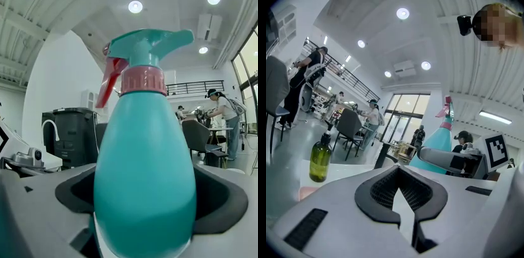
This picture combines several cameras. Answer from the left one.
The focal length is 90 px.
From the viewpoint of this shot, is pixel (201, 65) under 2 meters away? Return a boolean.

false

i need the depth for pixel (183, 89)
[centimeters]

roughly 526.9 centimeters

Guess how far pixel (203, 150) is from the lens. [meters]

roughly 0.907 meters

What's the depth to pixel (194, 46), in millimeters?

roughly 3497 millimeters

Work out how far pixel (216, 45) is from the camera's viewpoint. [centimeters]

roughly 270.7 centimeters

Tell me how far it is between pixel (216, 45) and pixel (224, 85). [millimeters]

roughly 2527 millimeters

